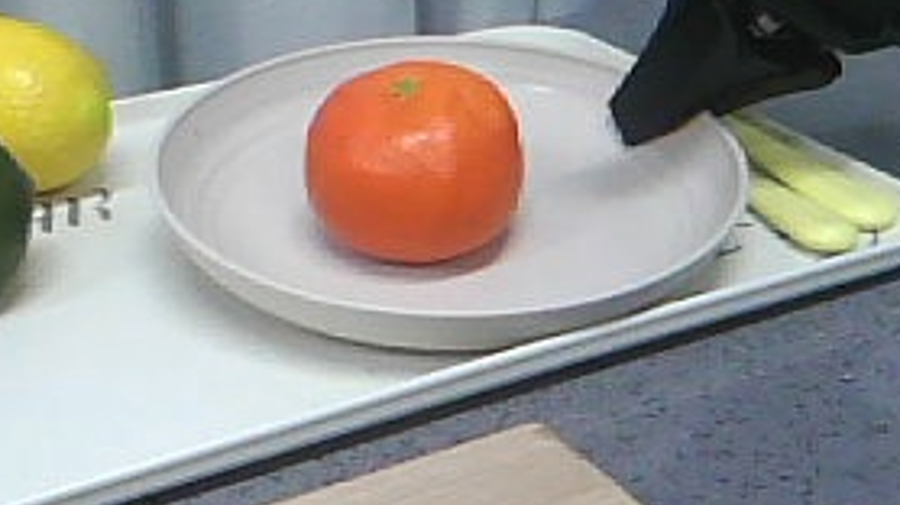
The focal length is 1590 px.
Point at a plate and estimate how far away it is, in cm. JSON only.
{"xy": [616, 224], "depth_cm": 54.1}
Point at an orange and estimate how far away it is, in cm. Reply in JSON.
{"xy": [416, 166], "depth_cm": 48.0}
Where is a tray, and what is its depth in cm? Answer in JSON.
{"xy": [114, 383], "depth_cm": 45.4}
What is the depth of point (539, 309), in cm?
45.4
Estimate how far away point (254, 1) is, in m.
0.67
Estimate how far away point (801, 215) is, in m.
0.54
